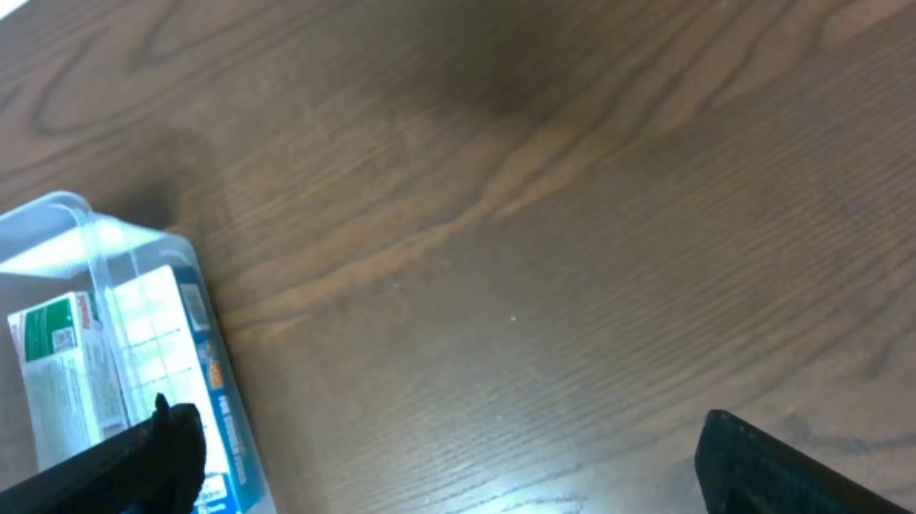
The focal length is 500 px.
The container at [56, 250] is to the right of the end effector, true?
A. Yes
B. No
B. No

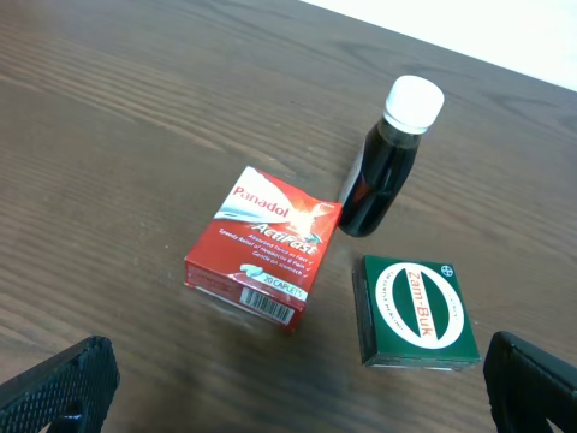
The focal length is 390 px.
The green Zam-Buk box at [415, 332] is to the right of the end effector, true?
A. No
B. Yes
B. Yes

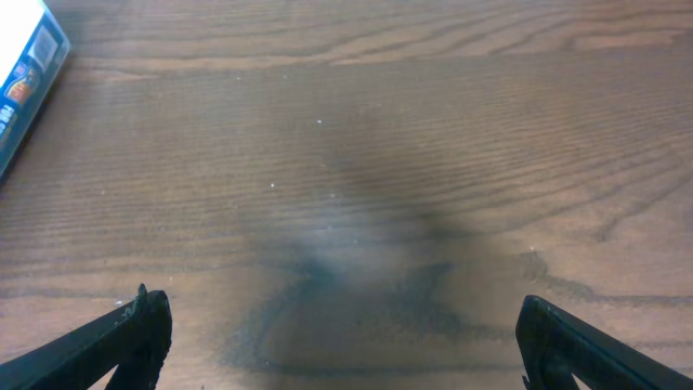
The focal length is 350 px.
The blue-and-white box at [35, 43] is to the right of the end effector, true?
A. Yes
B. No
B. No

